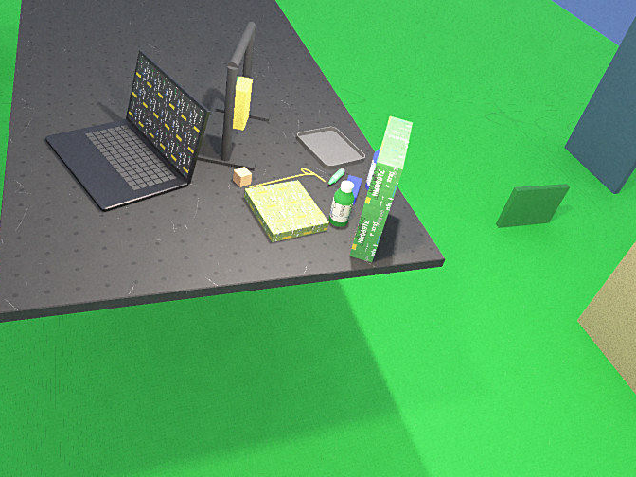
| the sponge located at (241, 102) or pixel (365, 303) farther away | pixel (365, 303) |
| distance from the sponge located at (241, 102) to the laptop located at (138, 143) | 0.3 metres |
| pixel (225, 13) / the box located at (285, 210) distance | 1.2 metres |
| Euclidean pixel (362, 181)–pixel (365, 303) | 0.9 metres |
| estimated depth of the laptop located at (138, 143) | 1.5 metres |
| the box located at (285, 210) observed depth | 1.4 metres |
| pixel (107, 171) depth value | 1.4 metres |
| distance from pixel (244, 219) to pixel (289, 347) | 0.9 metres |
